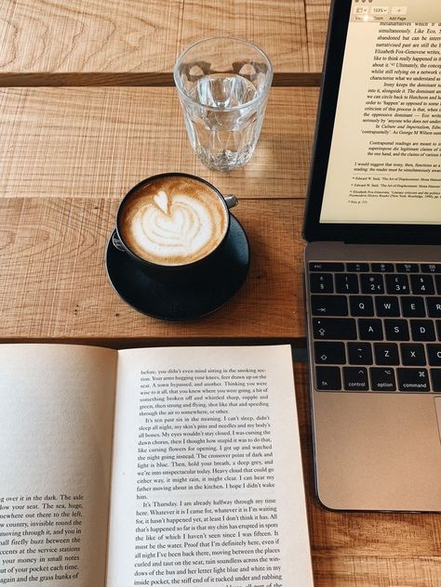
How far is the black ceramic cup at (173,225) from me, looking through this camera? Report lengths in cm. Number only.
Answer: 65.7
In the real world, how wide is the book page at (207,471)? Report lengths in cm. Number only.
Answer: 13.3
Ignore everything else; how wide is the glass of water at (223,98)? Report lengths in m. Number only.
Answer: 0.075
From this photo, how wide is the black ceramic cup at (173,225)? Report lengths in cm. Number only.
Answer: 8.8
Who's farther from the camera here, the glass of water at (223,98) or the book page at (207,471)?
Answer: glass of water
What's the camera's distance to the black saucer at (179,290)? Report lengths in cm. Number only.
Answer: 67.2
